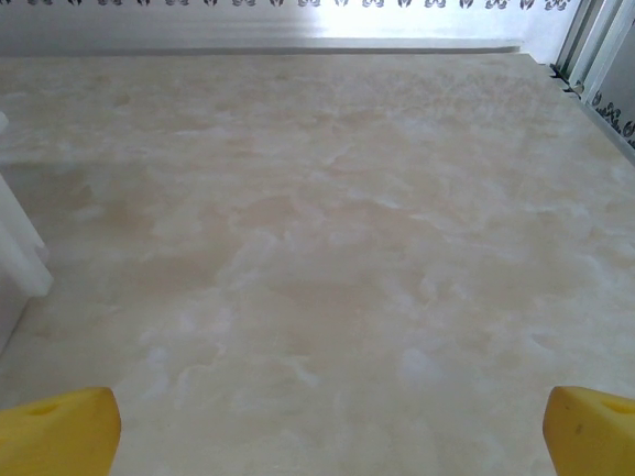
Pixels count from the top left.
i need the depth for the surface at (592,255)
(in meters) 0.234 m
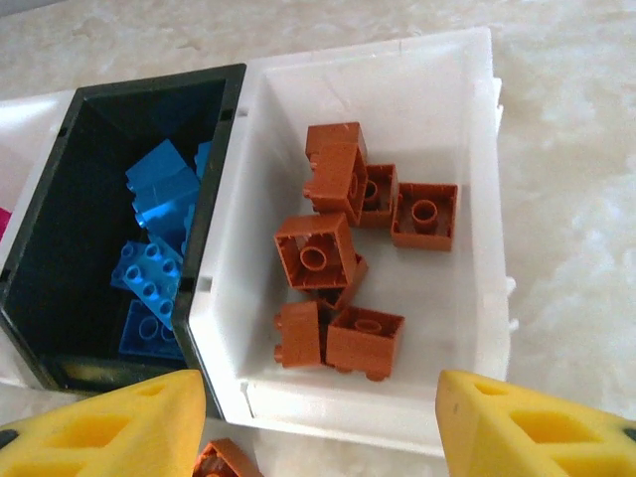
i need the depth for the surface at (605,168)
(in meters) 0.212 m
